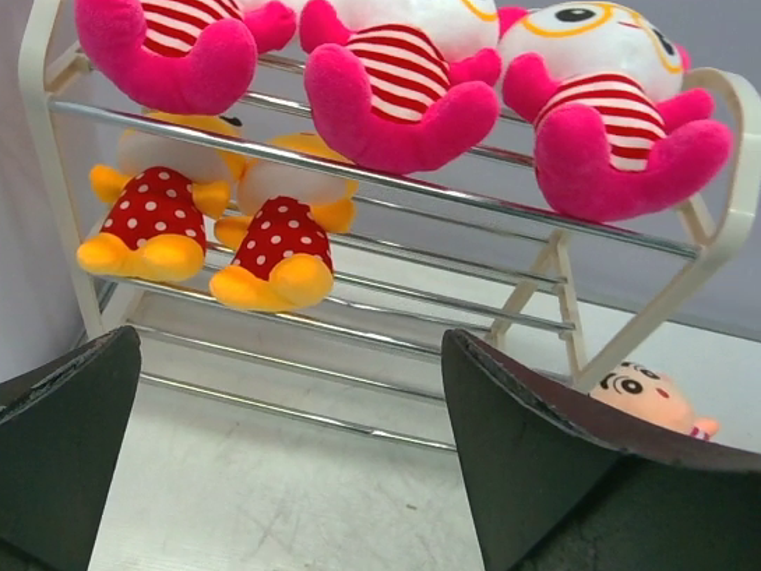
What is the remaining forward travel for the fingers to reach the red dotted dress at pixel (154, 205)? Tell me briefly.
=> Approx. 240 mm.
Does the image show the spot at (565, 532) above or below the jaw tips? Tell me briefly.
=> The spot at (565, 532) appears below the jaw tips in the image.
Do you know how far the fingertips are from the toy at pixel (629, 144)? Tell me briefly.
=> 269 mm from the fingertips.
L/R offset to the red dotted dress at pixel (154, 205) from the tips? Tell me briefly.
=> 125 mm left.
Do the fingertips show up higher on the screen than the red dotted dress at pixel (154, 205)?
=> No.
